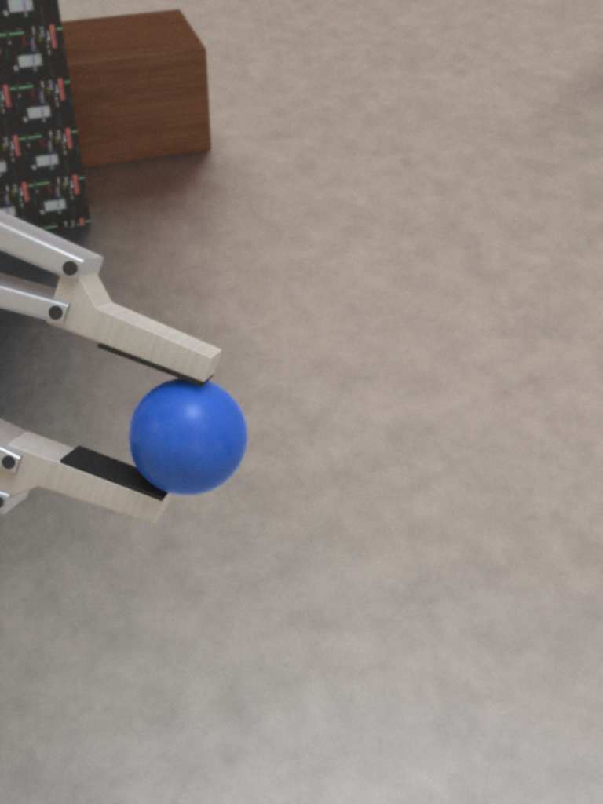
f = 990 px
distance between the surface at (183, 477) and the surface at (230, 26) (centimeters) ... 280.5
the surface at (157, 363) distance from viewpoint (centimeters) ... 32.0
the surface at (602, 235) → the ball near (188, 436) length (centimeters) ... 189.5
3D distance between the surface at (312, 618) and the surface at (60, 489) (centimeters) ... 103.1
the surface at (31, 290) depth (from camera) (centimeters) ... 32.3
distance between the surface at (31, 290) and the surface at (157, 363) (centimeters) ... 4.8
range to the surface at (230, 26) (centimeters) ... 288.7
